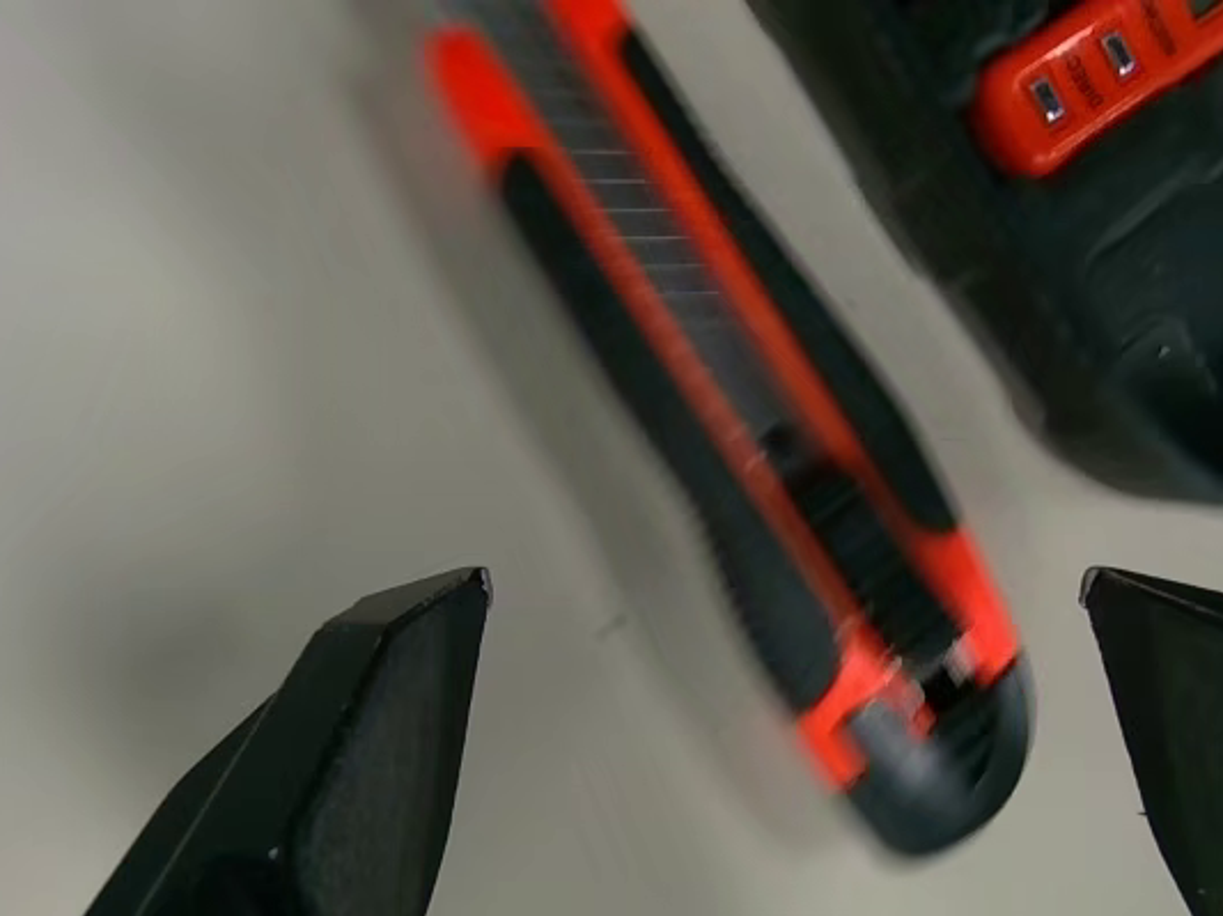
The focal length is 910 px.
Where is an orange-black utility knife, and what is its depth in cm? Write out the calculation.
Location: (863, 595)
Opposite edges: (656, 449), (850, 340)
Span in pixels = √((850 − 656)² + (449 − 340)²) = 223 px
Physical span ≈ 2.7 cm
Distance = focal length × physical span / span in pixels = 910 × 2.7 / 223 = 11.0 cm
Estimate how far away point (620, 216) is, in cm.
10.2
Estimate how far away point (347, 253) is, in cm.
11.1
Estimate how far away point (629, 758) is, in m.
0.12
